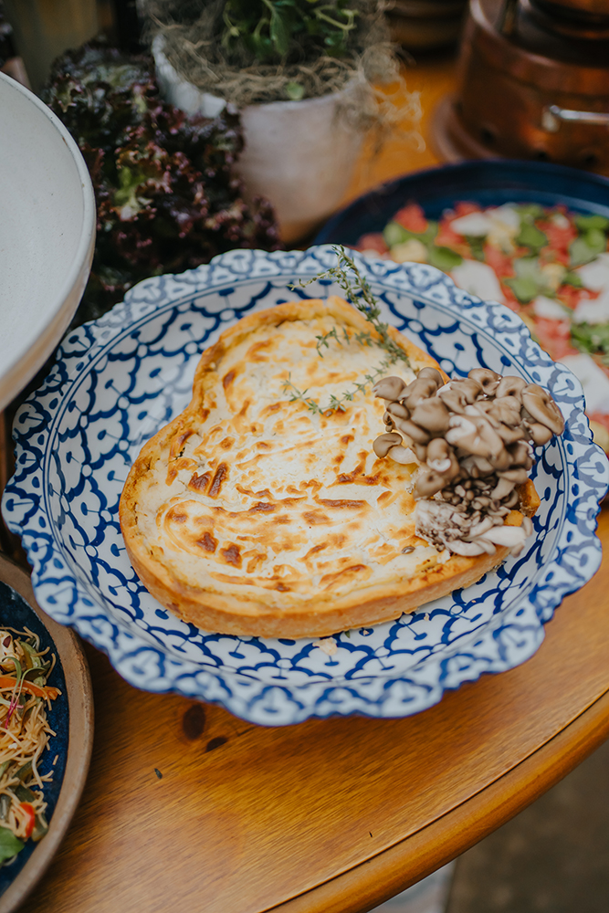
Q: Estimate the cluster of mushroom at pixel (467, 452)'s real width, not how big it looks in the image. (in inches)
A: About 3.8 in.
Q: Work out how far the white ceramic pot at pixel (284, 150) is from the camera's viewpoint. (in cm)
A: About 69.0 cm.
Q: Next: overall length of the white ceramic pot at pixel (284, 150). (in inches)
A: About 7.2 in.
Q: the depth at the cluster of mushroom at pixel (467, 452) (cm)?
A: About 46.9 cm.
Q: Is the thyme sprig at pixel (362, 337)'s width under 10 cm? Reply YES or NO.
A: YES.
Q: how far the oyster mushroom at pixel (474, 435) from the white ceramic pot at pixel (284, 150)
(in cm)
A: About 33.5 cm.
